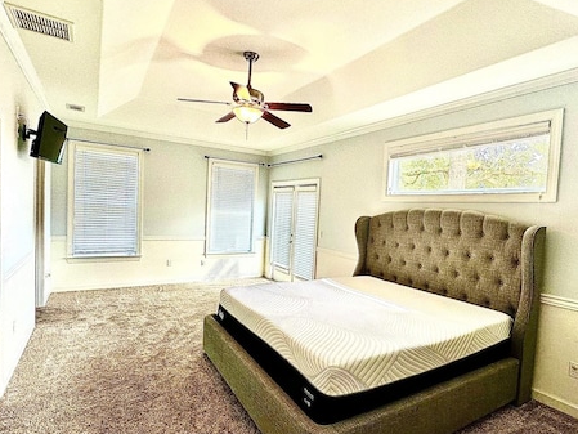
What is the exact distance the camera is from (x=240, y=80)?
3637 mm

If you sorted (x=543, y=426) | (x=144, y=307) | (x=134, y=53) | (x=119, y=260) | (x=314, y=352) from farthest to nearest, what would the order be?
(x=119, y=260) → (x=144, y=307) → (x=134, y=53) → (x=543, y=426) → (x=314, y=352)

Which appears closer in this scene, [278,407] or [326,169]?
[278,407]

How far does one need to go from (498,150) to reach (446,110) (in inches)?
26.5

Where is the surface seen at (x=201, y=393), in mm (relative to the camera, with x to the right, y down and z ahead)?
(-626, 1285, 2597)

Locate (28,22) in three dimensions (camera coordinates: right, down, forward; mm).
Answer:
(-1700, -1276, 2516)

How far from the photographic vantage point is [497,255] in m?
2.73

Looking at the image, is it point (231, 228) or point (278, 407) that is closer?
point (278, 407)

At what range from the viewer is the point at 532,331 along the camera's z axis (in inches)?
98.9

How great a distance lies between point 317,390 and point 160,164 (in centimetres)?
504

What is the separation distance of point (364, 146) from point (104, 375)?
3586 millimetres

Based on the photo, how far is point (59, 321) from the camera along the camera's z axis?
4110 millimetres

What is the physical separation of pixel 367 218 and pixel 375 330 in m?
2.11

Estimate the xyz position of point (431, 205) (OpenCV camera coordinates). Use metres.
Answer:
(1.46, -0.11, 3.52)

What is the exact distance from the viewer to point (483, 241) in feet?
9.33

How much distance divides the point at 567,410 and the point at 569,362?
1.11 feet

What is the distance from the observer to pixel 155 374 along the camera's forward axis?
2.90 meters

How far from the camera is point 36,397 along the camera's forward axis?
2.56m

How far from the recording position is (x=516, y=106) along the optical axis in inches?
112

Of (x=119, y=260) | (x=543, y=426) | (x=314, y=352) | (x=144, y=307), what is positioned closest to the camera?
(x=314, y=352)

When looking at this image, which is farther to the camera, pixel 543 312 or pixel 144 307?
pixel 144 307

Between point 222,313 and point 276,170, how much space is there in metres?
3.95

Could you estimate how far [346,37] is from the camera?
2.68 m
